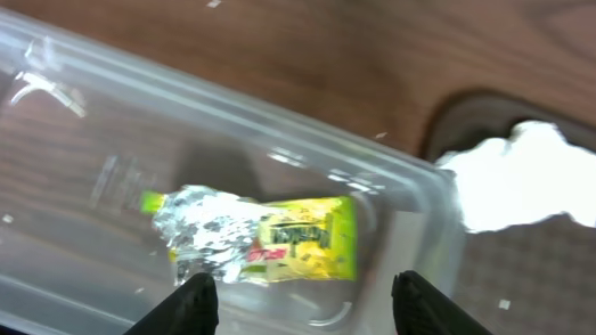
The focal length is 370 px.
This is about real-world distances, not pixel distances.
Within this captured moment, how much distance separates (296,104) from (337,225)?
9.5 centimetres

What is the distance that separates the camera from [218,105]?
199 millimetres

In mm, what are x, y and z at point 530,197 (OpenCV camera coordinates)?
(169, 22, 264)

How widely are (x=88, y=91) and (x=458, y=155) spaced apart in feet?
0.898

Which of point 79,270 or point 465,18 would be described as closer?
point 79,270

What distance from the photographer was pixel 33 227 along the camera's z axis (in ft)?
0.863

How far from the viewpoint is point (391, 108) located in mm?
285

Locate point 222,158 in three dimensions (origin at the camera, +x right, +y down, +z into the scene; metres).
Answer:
(-0.055, -0.006, 0.272)

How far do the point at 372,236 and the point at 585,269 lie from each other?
16.6 cm

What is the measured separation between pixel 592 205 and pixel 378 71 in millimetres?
189

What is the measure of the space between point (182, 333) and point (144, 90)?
21.9 centimetres

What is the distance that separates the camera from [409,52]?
0.290 meters

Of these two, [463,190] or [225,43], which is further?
[225,43]

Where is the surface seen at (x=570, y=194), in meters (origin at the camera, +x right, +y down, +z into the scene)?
(0.200, 0.020, 0.265)

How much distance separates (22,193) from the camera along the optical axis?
265 mm

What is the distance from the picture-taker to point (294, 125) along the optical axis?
0.191m

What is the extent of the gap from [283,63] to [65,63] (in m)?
0.156

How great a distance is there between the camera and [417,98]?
286 millimetres

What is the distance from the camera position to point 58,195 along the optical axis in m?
0.266

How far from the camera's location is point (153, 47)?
0.282m
